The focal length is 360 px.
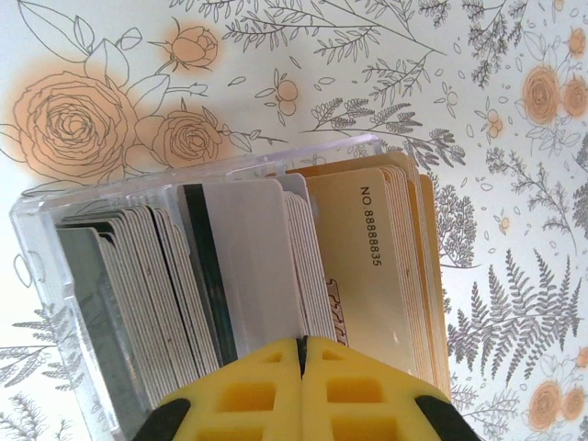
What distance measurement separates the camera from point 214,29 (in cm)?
15.4

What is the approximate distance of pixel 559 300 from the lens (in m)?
0.28

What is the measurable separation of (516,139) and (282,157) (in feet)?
0.57

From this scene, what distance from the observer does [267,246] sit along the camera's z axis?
8.9 centimetres

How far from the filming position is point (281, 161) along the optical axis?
0.553 feet

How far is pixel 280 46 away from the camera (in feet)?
0.55

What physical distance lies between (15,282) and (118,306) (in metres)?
0.08

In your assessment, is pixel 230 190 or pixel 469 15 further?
pixel 469 15

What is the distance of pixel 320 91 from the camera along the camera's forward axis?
0.581 feet

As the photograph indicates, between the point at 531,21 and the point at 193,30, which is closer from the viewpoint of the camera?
the point at 193,30

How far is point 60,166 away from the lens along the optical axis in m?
0.13

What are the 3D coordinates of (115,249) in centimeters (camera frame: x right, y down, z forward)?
(-4.3, 0.7, 8.5)

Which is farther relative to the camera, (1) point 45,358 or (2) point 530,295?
(2) point 530,295

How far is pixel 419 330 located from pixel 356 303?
21 mm

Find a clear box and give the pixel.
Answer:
(51, 231)

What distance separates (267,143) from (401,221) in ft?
0.27

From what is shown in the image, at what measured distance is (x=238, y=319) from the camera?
98mm

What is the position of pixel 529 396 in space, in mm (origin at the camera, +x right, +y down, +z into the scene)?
(180, 136, 274)
